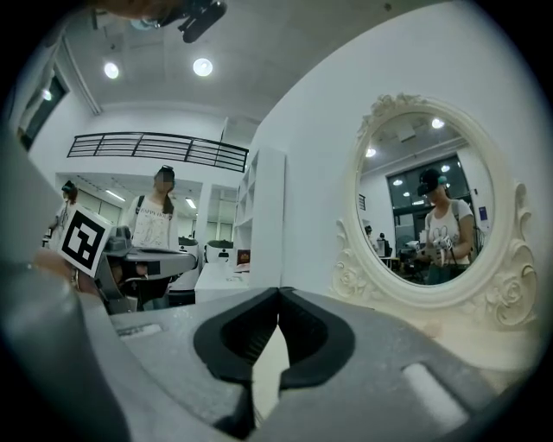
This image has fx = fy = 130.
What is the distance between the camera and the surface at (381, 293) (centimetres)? 31.4 cm
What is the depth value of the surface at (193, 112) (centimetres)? 293.5 cm
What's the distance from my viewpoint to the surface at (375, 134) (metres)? 0.391 m
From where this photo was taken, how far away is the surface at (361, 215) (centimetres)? 45.4 cm
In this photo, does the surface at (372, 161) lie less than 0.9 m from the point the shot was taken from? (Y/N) Y
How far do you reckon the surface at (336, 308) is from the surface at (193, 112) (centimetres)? 518.3 cm
